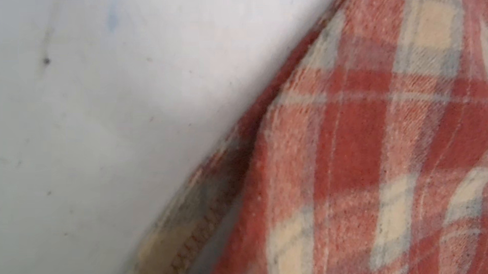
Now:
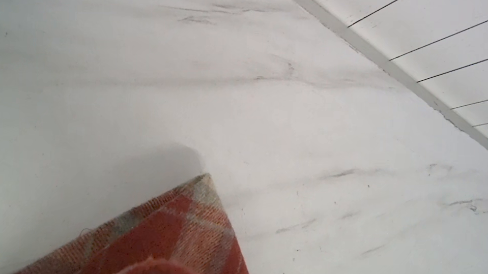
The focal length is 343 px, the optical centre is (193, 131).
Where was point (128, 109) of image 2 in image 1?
out of view
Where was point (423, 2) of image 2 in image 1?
out of view
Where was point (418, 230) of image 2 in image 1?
out of view
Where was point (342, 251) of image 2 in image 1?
out of view
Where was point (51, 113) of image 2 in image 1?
out of view
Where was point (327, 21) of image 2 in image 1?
out of view
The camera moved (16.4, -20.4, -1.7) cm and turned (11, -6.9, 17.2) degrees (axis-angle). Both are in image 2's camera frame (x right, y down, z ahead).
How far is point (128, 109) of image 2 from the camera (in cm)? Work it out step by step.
Match in image 1: out of view, so can't triangulate
Depth ≈ 22.7 cm
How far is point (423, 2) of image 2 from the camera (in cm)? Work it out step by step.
Match in image 1: out of view, so can't triangulate
Depth ≈ 32.9 cm
